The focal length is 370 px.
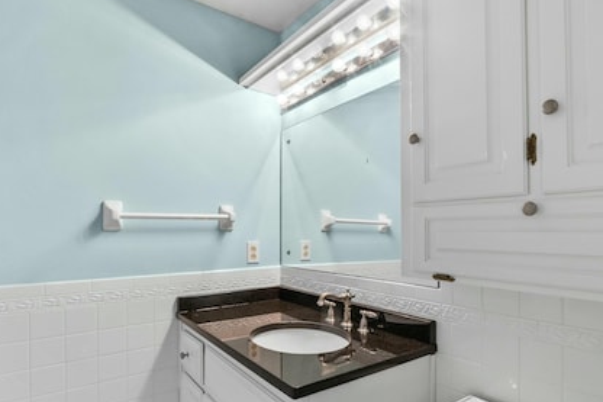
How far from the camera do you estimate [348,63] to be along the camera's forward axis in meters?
1.66

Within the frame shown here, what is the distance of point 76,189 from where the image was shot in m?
1.65

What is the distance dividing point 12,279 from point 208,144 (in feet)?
3.13

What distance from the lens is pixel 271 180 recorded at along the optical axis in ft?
7.02

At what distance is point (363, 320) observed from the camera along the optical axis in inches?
53.9

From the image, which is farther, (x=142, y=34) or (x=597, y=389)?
(x=142, y=34)

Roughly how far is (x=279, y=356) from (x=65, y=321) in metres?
0.98

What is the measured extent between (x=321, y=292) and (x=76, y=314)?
1.02 m

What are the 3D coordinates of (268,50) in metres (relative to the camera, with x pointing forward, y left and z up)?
(2.22, 0.17, 0.86)

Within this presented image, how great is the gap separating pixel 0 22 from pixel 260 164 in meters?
1.16

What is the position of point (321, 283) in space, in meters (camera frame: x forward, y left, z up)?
(1.78, -0.10, -0.40)

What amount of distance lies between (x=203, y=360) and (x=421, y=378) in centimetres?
84

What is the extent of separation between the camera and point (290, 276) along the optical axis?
2.03m

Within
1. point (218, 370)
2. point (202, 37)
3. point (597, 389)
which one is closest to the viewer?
point (597, 389)

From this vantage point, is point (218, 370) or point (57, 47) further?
point (57, 47)

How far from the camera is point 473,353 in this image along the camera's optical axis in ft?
3.59

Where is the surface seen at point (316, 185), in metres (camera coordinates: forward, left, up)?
(1.93, -0.09, 0.08)

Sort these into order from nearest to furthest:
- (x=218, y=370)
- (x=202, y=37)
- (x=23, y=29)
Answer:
1. (x=218, y=370)
2. (x=23, y=29)
3. (x=202, y=37)

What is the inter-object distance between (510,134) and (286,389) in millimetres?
802

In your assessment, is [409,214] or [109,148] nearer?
[409,214]

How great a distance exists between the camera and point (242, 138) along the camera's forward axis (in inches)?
81.0

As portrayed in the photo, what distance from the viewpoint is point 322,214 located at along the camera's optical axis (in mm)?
1873

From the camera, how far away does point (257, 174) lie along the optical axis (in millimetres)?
2095
